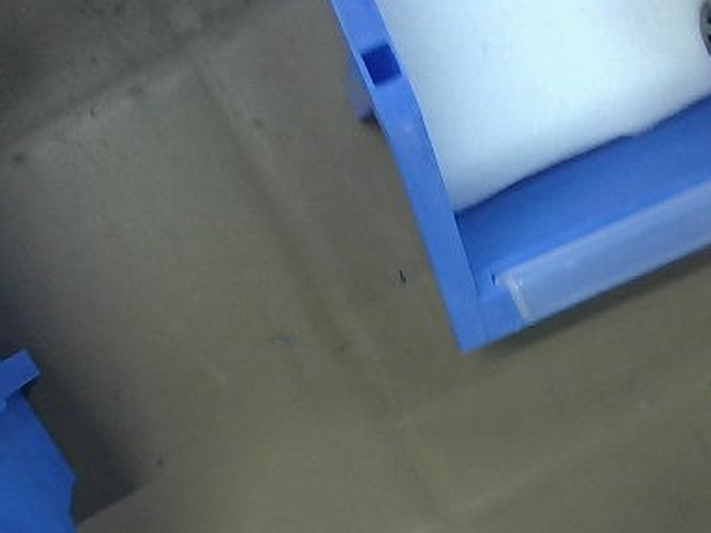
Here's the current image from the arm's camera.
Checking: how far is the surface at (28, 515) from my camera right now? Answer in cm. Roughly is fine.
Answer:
It's about 32 centimeters away.
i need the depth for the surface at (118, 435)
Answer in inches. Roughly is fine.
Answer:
Estimated at 16 inches.
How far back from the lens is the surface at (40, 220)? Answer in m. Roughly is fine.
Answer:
Roughly 0.38 meters from the viewpoint.
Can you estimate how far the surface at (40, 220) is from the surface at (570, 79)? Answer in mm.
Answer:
Roughly 238 millimeters in a straight line.
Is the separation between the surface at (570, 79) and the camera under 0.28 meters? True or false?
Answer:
False.
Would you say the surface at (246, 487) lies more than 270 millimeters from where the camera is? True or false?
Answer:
True.
